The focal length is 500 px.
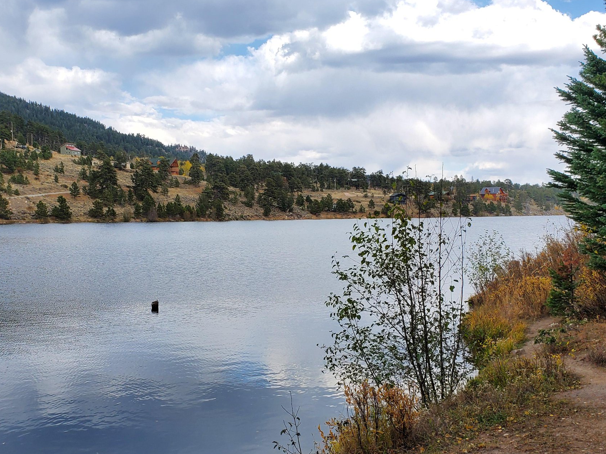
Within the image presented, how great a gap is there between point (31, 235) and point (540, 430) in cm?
6065

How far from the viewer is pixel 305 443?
9.90 m

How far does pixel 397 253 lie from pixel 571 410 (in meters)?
3.91

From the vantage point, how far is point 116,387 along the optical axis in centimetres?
1297

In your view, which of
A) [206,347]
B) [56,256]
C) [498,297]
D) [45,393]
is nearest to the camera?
[45,393]

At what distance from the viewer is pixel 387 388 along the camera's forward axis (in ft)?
28.7

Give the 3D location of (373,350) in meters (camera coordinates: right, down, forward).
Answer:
(1.46, 2.60, 10.28)

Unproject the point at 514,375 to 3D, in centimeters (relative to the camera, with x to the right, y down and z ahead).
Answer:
(439, 312, 1040)

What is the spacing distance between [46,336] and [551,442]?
16934mm

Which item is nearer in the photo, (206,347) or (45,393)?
(45,393)

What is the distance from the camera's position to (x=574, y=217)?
15.4m

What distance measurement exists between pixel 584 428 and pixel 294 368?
867cm

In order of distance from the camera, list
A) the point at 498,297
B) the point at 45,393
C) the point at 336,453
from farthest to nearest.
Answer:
the point at 498,297 > the point at 45,393 > the point at 336,453

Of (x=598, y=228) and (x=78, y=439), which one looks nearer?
(x=78, y=439)

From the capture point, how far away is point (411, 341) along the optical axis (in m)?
10.5

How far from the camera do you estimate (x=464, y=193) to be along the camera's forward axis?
422 inches

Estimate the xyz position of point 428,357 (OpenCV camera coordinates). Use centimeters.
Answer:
(260, 273, 1031)

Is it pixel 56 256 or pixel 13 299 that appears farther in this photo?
pixel 56 256

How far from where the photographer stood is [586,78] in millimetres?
14590

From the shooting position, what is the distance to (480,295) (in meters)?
22.1

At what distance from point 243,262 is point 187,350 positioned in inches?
860

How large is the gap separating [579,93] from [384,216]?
29.4 ft

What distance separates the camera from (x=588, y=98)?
1445 cm
